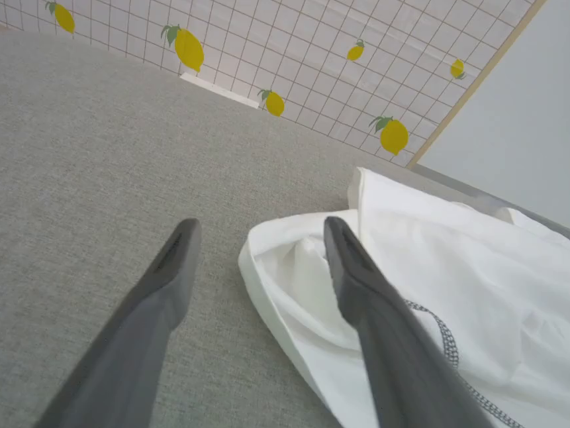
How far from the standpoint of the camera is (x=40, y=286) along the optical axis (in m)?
0.144

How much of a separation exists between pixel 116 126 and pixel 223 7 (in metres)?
0.643

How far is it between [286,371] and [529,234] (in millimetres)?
248

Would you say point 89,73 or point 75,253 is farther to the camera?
point 89,73

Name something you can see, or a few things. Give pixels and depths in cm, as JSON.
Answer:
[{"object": "garment", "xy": [489, 277], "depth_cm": 24.0}]

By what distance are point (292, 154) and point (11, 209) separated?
0.750ft

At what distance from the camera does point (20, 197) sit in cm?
17.2

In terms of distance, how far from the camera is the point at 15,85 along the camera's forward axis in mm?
242

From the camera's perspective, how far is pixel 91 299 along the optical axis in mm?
150

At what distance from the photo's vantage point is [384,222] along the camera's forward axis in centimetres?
24.8

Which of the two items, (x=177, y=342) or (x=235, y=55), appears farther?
(x=235, y=55)

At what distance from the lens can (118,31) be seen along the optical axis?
0.784 meters

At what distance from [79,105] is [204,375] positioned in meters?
0.237

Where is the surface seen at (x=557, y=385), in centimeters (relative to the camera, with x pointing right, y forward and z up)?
(17.1, 21.8, -10.9)

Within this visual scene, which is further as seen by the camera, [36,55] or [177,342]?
[36,55]

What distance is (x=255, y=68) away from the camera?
82.6 cm

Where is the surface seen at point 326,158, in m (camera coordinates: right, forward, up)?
(0.041, 0.340, 0.058)

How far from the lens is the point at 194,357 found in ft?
0.498
